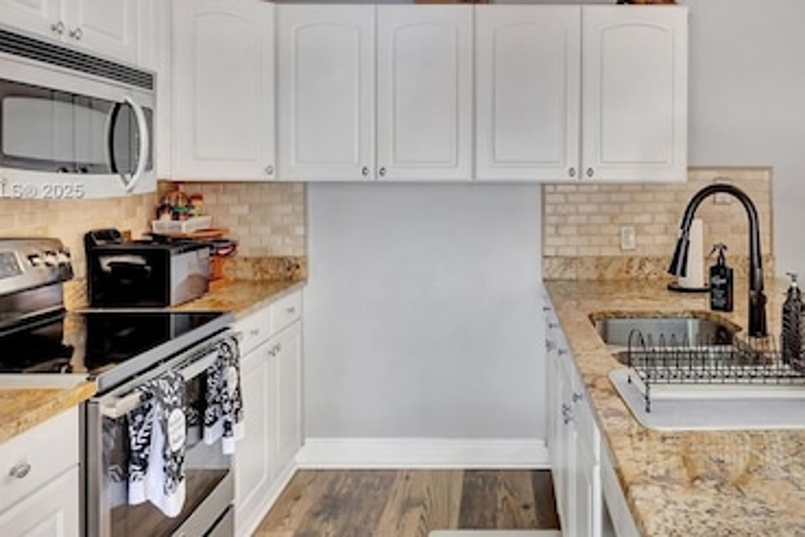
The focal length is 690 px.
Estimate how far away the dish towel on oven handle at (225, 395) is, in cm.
225.2
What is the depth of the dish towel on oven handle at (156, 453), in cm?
182.4
